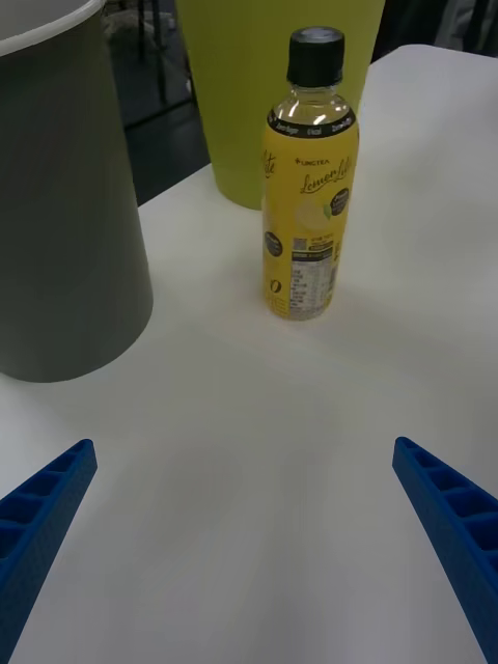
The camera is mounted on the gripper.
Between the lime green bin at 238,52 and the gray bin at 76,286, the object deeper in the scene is the lime green bin.
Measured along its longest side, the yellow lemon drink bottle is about 20.5 centimetres.
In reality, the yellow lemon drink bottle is 5.9 centimetres wide.
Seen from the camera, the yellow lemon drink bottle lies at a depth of 23.9 centimetres.
